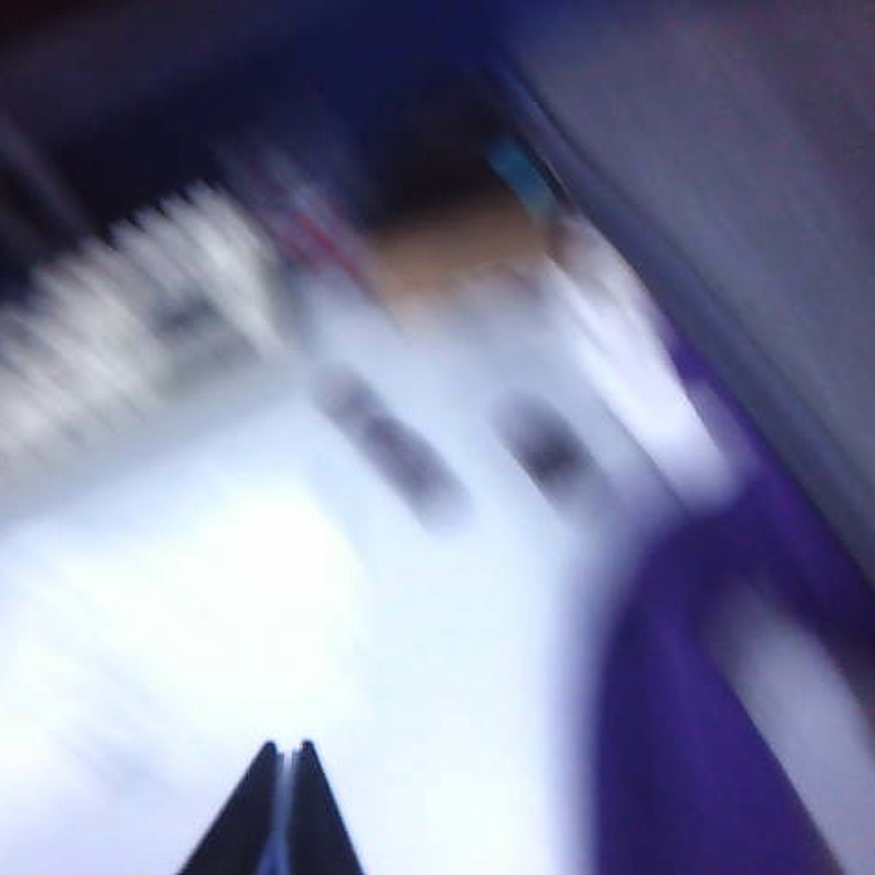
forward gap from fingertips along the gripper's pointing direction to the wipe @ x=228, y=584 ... 22.3 centimetres
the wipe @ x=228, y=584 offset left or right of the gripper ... left: 5.8 centimetres
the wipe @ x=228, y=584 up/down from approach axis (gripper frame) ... down: 17.4 centimetres
